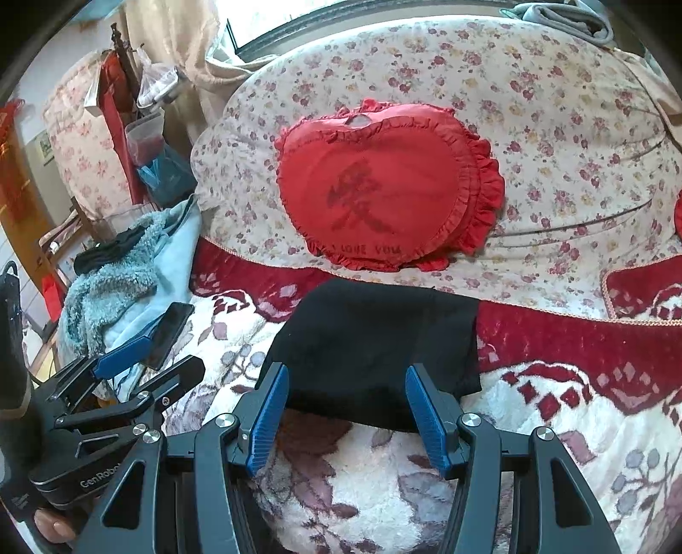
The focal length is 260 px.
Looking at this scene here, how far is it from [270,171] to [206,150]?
1.119 feet

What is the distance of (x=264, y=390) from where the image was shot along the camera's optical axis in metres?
0.099

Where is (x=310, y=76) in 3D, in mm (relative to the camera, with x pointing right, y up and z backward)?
(-79, 548, -460)

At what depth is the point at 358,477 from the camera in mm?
214

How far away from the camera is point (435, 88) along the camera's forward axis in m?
0.369

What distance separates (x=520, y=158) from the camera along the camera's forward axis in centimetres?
36.1

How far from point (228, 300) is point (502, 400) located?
1.550 feet

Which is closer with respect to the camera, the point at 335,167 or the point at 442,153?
the point at 442,153

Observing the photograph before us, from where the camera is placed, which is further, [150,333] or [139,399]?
[150,333]

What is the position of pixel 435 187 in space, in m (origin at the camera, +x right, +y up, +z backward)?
(0.141, 0.176, -0.357)

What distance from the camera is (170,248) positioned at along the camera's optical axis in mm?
529

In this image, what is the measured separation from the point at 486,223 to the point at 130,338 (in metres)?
0.714

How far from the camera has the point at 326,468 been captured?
0.228 m

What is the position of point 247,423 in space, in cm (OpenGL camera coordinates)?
(-3.3, -4.2, -8.0)

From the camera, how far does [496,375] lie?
240mm

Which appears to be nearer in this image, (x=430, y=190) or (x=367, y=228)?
(x=430, y=190)

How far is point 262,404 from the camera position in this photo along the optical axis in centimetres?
9.0

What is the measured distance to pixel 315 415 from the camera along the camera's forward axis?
0.268 meters

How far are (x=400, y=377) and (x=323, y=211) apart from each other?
336mm

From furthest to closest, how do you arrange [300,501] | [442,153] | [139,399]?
[442,153] → [300,501] → [139,399]

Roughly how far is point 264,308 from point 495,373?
33.3 centimetres

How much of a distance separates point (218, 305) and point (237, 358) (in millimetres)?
163

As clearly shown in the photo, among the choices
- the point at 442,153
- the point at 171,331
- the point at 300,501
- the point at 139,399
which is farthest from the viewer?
the point at 171,331
